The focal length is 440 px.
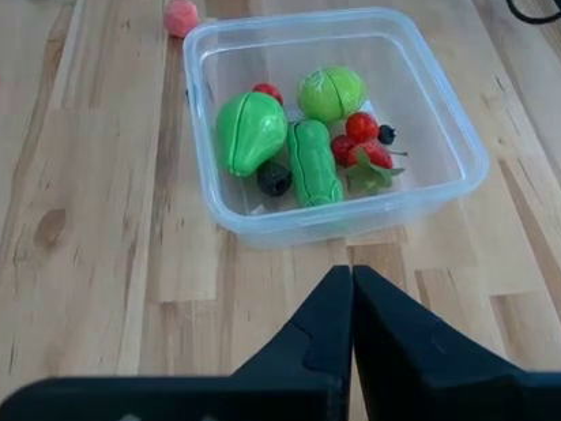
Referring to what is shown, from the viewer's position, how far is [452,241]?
309 millimetres

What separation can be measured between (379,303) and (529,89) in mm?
398

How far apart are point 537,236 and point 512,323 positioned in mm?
74

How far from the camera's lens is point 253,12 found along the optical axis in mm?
434

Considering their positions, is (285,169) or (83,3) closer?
(285,169)

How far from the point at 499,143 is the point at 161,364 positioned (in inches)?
12.06

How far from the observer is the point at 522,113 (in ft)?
1.234

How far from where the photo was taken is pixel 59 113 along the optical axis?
0.359 metres

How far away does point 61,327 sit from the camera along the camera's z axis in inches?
10.80

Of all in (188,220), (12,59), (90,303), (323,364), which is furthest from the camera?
(12,59)

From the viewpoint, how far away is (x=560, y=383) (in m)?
0.033

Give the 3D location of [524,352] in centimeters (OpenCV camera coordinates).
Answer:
(15.6, 9.1, 27.0)

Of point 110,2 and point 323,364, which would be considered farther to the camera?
point 110,2

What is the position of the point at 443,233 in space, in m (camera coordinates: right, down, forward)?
(0.118, 0.017, 0.312)

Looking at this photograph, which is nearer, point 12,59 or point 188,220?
point 188,220

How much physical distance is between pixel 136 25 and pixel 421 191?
312 mm

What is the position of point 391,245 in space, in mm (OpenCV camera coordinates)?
(79, 25, 306)

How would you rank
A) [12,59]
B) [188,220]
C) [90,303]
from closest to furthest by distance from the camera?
[90,303], [188,220], [12,59]

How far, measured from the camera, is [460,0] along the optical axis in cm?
45.8

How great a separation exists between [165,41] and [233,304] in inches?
10.10

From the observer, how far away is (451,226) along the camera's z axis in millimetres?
315

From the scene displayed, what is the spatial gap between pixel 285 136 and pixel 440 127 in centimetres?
10.7

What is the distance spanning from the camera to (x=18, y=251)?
0.299 metres
